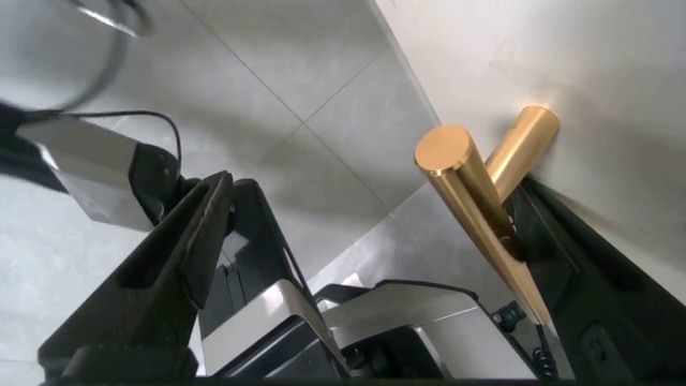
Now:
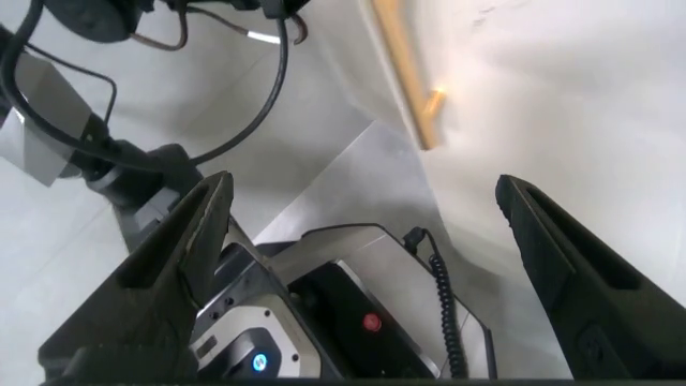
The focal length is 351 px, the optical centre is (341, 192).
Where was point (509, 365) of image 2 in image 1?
out of view
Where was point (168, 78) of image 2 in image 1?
[243, 117]
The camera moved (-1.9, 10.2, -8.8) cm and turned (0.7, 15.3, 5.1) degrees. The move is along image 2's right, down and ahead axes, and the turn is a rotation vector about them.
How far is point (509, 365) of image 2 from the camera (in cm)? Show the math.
In image 1: out of view, so can't triangulate
Depth by eye ≈ 62.0 cm
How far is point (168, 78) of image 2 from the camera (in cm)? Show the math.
In image 1: (243, 117)
Lens distortion: small
With the camera's turn undone = (243, 117) rotated by (-0.7, -15.3, -5.1) degrees = (124, 127)
Shift in y = 127 - 78 = 49 px
Pixels from centre = 127 - 192 = -65 px
Depth = (focal length * move down - pixels from centre * move ahead) / shift = (351 * 10.2 - (-65) * (-8.8)) / 49 = (3580.2 - 572) / 49 = 3008.2 / 49 = 61.4 cm
